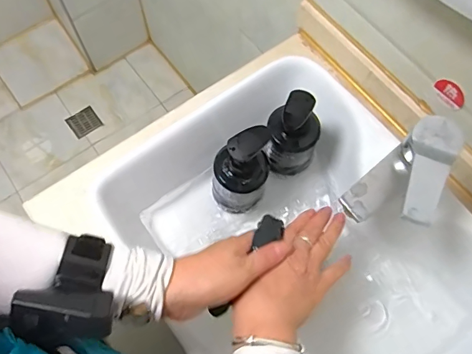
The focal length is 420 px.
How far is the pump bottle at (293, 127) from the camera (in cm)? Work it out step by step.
Edges: (294, 89), (294, 175)
True size ~ 11.2 cm
Size in the image = 175 - 89 = 86 px
Depth = focal length * true size / size in the image = 420 * 11.2 / 86 = 54.7 cm
